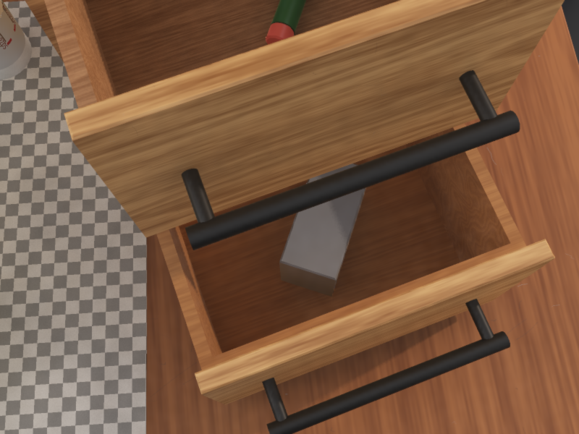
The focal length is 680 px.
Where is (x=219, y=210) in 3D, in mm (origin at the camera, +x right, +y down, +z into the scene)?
(-38, -4, 373)

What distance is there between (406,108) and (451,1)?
0.258 feet

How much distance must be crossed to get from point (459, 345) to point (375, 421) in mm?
85

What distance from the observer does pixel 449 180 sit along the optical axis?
0.474 meters

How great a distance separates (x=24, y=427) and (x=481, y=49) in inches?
16.02

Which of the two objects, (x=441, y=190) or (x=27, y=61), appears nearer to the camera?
(x=441, y=190)

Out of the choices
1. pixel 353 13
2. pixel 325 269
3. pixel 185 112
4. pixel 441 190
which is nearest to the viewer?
pixel 185 112

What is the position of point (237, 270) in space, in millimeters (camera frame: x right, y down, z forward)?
(-39, 40, 513)

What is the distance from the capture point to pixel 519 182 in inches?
21.70

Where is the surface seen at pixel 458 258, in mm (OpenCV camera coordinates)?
(127, 31, 515)

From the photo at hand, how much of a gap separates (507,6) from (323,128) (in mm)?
96

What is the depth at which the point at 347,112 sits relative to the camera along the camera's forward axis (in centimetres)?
31.6

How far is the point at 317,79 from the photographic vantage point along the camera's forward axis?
27.4cm

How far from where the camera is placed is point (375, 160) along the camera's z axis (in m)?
0.309

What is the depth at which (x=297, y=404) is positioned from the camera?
50.0cm

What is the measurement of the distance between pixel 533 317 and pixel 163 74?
326mm

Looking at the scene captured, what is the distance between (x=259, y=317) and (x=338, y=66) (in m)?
0.271

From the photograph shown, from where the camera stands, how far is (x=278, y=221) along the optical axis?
52.5 centimetres

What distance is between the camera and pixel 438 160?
31.3cm

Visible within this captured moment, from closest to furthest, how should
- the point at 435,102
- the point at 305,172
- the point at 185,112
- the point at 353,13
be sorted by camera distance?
the point at 185,112, the point at 435,102, the point at 305,172, the point at 353,13

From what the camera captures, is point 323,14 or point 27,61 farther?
point 27,61

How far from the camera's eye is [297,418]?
16.33 inches

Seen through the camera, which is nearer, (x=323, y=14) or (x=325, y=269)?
(x=323, y=14)
